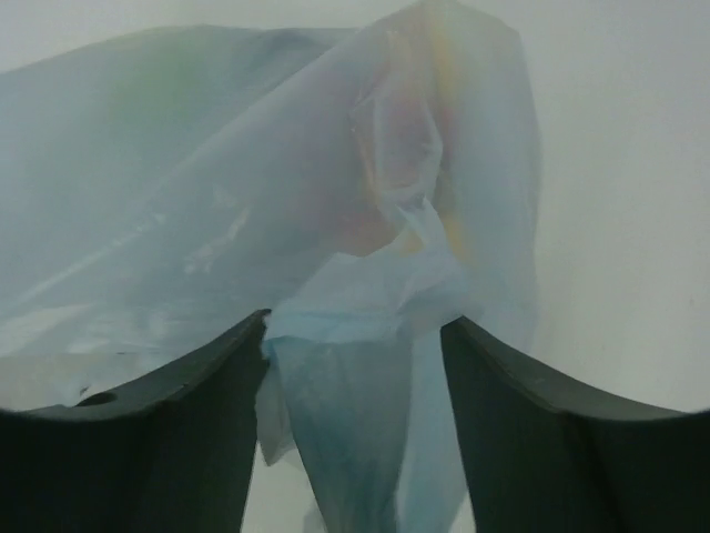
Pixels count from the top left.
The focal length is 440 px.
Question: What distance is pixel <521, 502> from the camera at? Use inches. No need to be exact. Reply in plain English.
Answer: The distance between the lens and pixel <521, 502> is 3 inches.

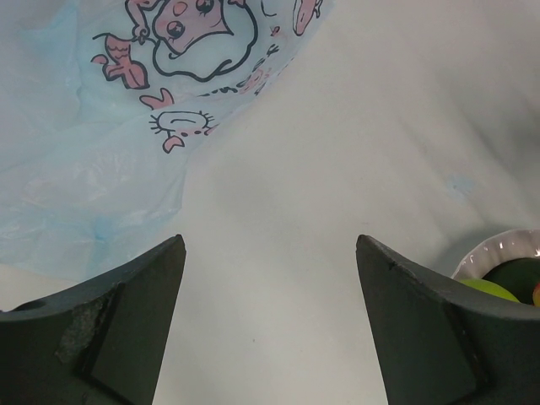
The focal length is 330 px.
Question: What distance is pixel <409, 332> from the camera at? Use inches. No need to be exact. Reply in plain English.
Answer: The distance between the lens and pixel <409, 332> is 4 inches.

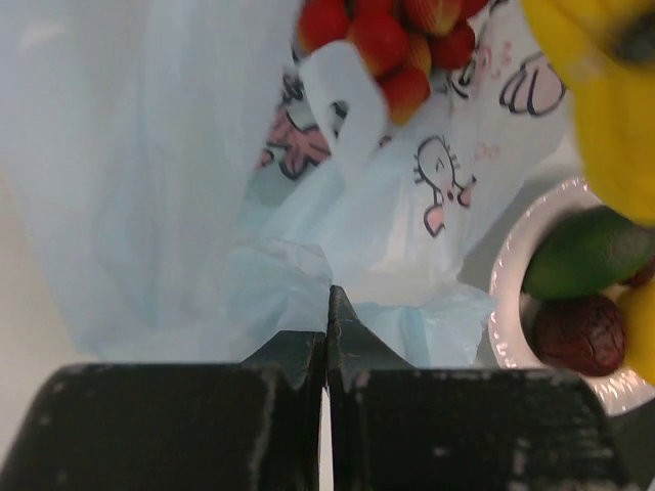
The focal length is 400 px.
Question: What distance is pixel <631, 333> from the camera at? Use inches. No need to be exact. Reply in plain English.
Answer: The distance between the lens and pixel <631, 333> is 12 inches.

